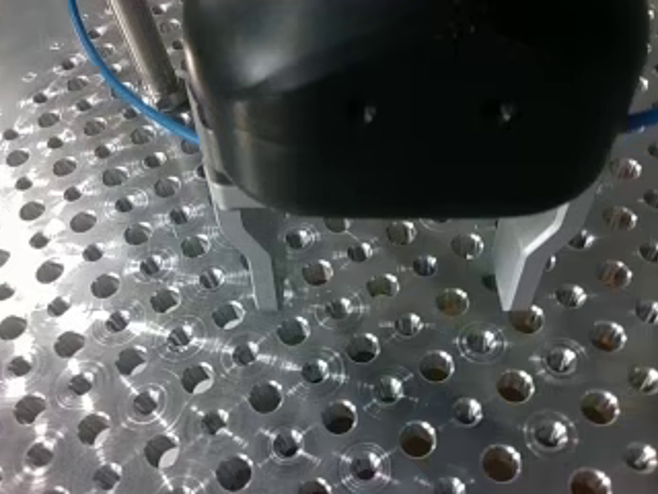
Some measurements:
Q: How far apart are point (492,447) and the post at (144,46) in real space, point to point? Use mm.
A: 166 mm
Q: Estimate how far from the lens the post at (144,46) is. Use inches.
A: 8.4 in
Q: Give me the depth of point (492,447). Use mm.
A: 148 mm
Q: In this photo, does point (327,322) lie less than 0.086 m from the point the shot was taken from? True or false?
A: false
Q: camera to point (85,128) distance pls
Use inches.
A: 9.2 in
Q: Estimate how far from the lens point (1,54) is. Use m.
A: 0.266 m
